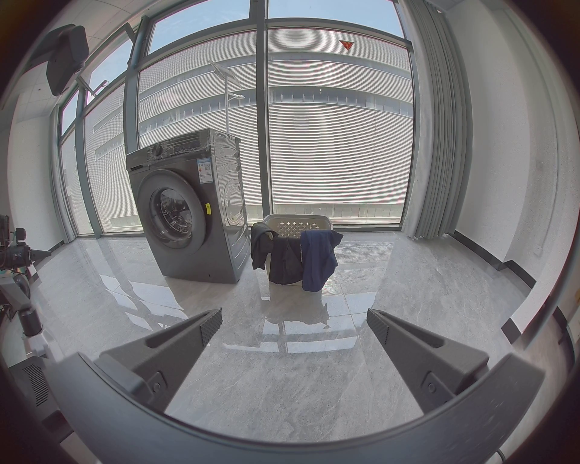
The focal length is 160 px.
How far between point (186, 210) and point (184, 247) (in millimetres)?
211

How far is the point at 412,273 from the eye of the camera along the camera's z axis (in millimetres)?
908

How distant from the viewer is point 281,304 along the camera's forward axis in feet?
2.529

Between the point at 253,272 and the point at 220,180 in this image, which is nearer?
the point at 220,180

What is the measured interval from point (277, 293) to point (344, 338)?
423 millimetres

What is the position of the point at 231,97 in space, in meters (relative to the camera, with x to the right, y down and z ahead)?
(-0.508, -1.157, 1.053)

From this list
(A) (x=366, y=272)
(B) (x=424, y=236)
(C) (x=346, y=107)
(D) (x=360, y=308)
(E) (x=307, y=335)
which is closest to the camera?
(E) (x=307, y=335)

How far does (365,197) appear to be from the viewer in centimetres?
148.4

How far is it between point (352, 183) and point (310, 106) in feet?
2.616

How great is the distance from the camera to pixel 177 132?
1.163 m

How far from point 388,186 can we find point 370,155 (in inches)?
15.24

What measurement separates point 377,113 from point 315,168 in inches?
31.79

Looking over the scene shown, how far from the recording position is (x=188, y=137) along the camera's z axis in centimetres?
55.2

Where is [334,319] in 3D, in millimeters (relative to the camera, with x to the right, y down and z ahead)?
(213, 419, 673)

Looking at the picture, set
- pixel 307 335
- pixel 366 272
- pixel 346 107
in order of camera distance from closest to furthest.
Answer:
pixel 307 335 < pixel 366 272 < pixel 346 107

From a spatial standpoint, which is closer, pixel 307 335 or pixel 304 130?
pixel 307 335

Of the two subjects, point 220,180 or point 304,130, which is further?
point 304,130

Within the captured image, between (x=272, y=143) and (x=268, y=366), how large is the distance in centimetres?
151.3

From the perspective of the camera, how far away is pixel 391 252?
116.1 centimetres

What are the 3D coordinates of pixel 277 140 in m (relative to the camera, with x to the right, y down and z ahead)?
(-0.112, -0.791, 1.257)

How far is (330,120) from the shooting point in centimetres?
117.3

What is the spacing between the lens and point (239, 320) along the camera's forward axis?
26.68 inches

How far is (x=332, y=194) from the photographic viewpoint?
1.474m
